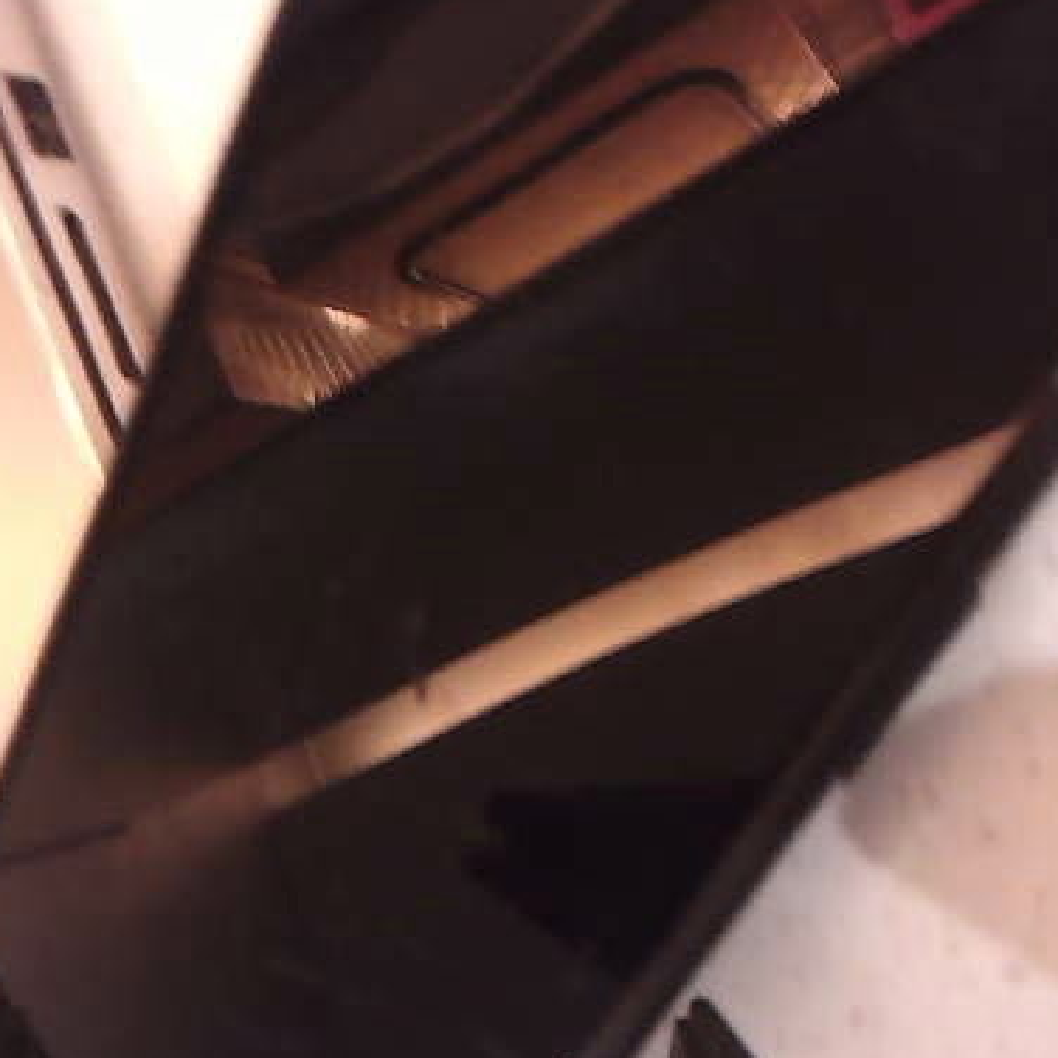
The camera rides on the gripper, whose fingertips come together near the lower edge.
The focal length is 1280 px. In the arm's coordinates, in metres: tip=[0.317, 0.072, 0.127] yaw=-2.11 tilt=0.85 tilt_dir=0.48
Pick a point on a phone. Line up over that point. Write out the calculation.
Phone: pixel (631, 586)
Spot straight below the gripper: (580, 943)
Error right in the image ≈ 0.002 m
Error up in the image ≈ 0.032 m
Image right, in the arm's axes = (cos(yaw), sin(yaw)) = (cos(-2.11), sin(-2.11)) = (-0.513, -0.858)
Image up, in the arm's axes = (-sin(yaw), cos(yaw)) = (0.858, -0.513)
Move = error right · image right + error up · image up = 0.002 · (-0.513, -0.858) + 0.032 · (0.858, -0.513) = (0.026, -0.018) m
New position = tip + move = (0.317, 0.072) + (0.026, -0.018) = (0.343, 0.054) m
Distance to move = √(0.026² + (-0.018)²) = 0.032 m
Lined up to begin with (within 0.02 m)? 0.032 ≥ 0.02, so no
